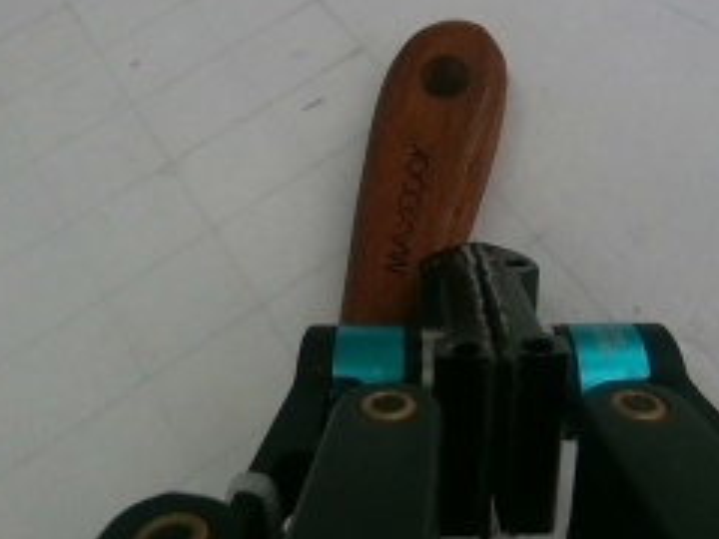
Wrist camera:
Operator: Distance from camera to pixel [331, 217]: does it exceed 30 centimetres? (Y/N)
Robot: N
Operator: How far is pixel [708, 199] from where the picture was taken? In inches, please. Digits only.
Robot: 4.5
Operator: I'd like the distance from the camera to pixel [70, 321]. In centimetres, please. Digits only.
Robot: 12.4
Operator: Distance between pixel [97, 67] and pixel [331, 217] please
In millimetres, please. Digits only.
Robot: 69
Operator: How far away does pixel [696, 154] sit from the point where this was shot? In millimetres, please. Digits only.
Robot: 119
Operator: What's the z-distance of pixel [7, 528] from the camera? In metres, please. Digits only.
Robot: 0.109
